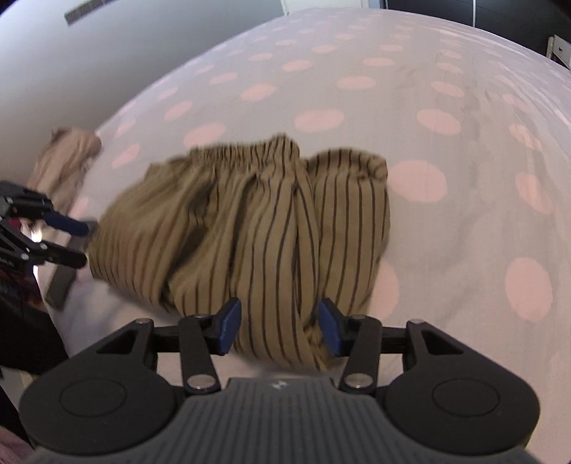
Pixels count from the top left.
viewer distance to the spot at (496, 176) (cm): 25.2
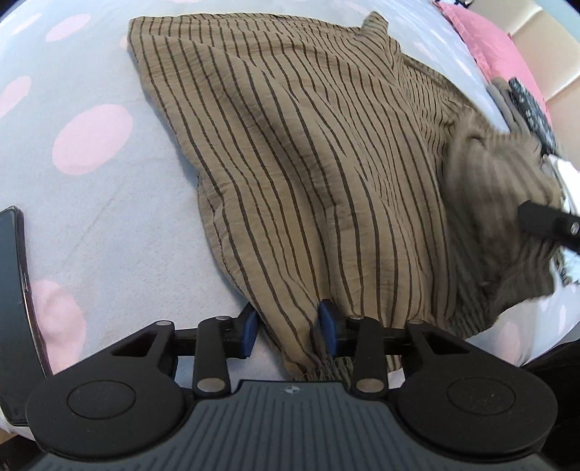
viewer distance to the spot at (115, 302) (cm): 12.3
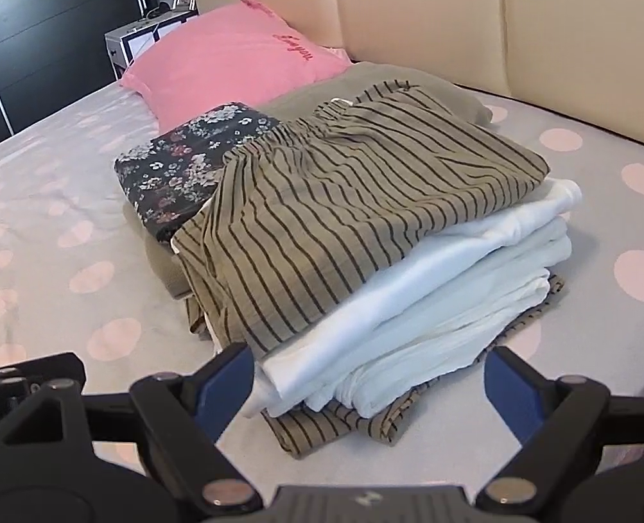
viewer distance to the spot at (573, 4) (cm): 55.7
